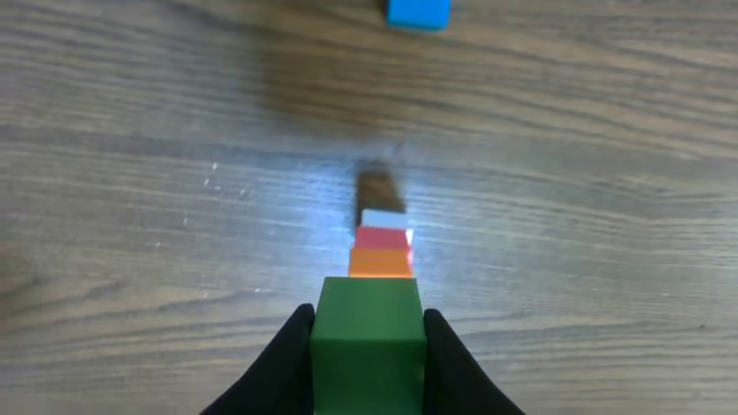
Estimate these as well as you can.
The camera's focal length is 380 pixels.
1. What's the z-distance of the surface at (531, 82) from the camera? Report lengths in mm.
Maybe 198 mm.
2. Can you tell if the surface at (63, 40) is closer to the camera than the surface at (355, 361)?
nope
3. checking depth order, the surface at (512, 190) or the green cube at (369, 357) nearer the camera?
That's the green cube at (369, 357).
